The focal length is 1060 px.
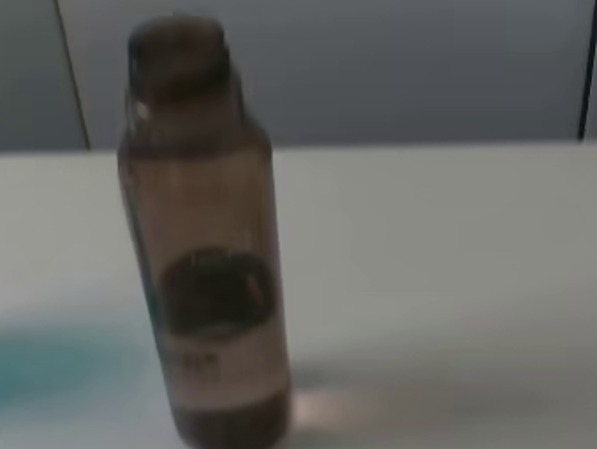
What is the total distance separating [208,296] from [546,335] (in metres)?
0.213

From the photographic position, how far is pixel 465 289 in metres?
0.612

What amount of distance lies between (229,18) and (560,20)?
23.8cm

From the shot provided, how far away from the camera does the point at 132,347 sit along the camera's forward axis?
0.598 meters

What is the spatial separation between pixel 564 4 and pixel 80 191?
0.364 meters

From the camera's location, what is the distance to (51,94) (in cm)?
85.9

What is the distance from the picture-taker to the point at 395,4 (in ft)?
2.547

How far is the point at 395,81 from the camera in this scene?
0.820 metres

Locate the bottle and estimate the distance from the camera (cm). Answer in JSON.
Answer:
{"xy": [203, 247], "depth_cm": 43.7}

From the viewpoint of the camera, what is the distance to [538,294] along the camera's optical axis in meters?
0.604

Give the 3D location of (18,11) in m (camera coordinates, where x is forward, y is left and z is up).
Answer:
(0.809, 0.216, 0.165)

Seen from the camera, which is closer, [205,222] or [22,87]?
[205,222]

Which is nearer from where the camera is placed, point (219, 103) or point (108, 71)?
point (219, 103)

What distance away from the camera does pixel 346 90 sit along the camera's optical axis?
82.9 centimetres

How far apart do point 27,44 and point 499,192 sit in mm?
393

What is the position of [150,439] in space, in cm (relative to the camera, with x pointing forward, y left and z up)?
(54.6, 7.7, -11.1)

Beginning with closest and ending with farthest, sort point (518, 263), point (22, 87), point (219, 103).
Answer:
point (219, 103) < point (518, 263) < point (22, 87)

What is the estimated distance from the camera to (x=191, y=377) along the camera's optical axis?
0.497 m
